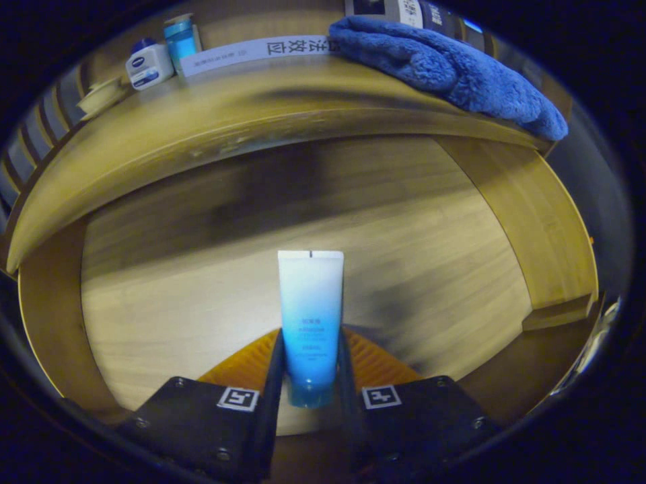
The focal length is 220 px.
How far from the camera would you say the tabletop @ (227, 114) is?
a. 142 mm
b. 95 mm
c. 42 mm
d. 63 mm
d
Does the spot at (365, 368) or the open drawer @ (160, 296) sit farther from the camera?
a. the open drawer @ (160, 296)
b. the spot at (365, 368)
a
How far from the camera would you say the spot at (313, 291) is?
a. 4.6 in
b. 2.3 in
a
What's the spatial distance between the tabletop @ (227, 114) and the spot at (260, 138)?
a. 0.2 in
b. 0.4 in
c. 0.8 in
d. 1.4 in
c
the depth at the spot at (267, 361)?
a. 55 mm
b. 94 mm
b
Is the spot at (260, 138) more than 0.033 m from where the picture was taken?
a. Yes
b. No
a
